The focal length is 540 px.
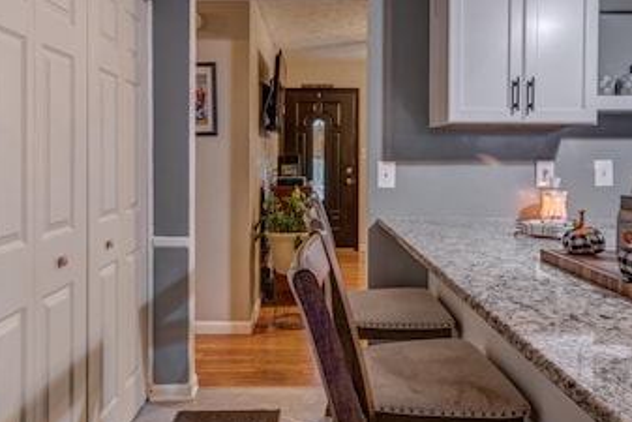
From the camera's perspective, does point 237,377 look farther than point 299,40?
No

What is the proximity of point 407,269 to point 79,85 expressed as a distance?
5.55ft

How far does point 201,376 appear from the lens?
306cm

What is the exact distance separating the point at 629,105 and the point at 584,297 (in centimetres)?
150

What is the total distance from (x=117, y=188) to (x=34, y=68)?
765mm

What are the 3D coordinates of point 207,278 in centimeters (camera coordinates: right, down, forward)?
(-72, 43, 368)

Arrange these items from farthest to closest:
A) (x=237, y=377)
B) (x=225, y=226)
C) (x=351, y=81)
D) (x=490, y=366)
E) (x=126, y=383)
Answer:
(x=351, y=81)
(x=225, y=226)
(x=237, y=377)
(x=126, y=383)
(x=490, y=366)

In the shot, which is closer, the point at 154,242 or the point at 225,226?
the point at 154,242

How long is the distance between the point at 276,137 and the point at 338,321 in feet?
16.7

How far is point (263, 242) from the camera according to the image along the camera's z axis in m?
4.52

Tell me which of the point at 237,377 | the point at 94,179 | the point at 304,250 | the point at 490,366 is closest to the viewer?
the point at 304,250

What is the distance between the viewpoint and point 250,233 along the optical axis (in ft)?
12.1

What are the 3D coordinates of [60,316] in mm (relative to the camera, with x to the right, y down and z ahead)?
(-811, 326, 1782)

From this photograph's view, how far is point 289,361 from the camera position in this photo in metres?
3.26

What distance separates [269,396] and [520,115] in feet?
5.88

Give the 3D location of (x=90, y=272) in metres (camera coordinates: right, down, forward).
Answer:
(-0.81, 0.21, 1.99)

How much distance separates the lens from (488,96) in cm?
228

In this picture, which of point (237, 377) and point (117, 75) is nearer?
point (117, 75)

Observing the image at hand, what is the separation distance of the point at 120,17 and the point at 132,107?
390 mm

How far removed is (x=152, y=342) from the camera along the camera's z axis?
107 inches

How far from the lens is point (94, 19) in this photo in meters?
1.93

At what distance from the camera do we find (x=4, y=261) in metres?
1.43

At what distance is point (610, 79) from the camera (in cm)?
243
